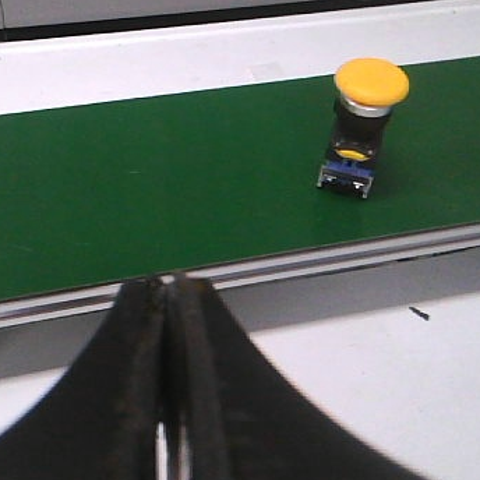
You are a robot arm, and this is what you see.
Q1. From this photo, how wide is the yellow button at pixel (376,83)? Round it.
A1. Roughly 4 cm.

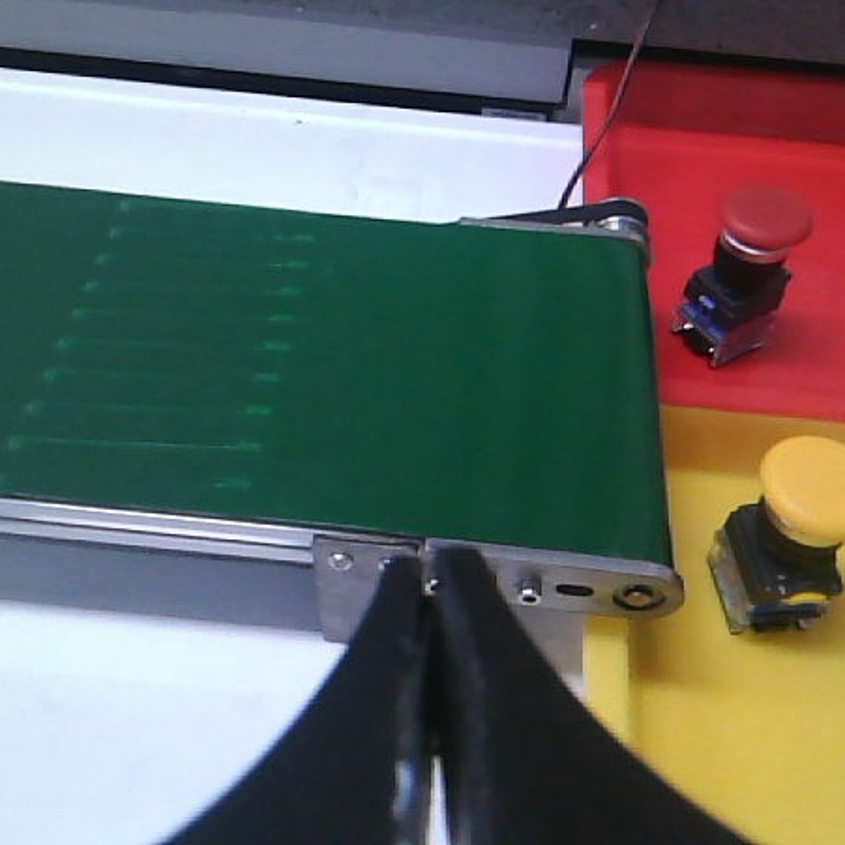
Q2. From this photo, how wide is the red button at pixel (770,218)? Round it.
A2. Roughly 4 cm.

